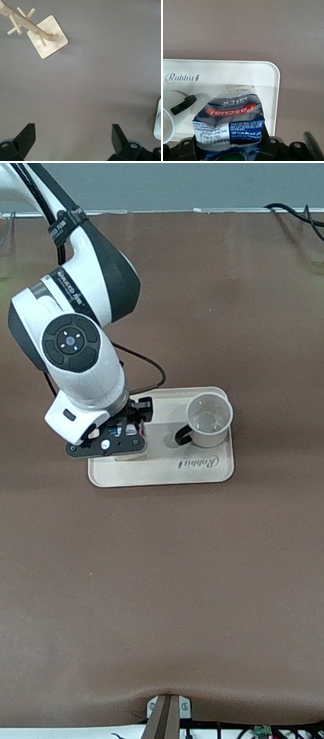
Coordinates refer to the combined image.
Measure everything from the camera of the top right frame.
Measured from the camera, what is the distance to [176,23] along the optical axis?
288 mm

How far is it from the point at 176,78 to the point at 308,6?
0.336 m

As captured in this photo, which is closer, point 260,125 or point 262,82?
point 260,125

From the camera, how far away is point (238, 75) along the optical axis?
12.00 inches

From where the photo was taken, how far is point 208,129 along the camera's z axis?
0.102m

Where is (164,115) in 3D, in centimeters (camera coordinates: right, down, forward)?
(-20.0, 9.0, 32.3)

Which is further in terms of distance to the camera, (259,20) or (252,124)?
(259,20)

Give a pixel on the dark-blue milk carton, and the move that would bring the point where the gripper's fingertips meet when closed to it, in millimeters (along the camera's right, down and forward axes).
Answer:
[231, 117], offset (3, -29, -54)

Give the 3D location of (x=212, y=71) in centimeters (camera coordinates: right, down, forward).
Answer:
(-7.3, -2.2, 30.6)

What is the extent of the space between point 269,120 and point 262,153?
24.6 centimetres

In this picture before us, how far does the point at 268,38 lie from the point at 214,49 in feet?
0.408

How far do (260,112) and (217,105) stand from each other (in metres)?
0.048

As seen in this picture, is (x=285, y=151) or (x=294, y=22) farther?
(x=294, y=22)

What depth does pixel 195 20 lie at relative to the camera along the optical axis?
0.932ft

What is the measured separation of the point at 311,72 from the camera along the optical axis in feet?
0.979

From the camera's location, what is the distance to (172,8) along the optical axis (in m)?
0.281

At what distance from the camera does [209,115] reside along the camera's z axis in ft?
0.381

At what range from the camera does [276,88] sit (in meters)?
0.306
